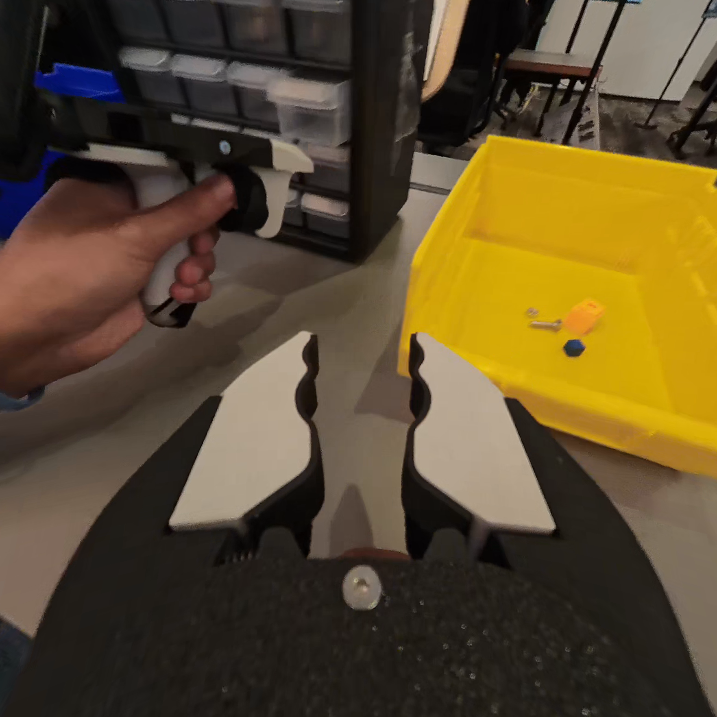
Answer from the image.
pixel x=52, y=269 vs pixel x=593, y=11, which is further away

Pixel x=593, y=11.

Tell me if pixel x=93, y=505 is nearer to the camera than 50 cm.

Yes.

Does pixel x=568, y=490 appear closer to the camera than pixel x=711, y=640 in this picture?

Yes.

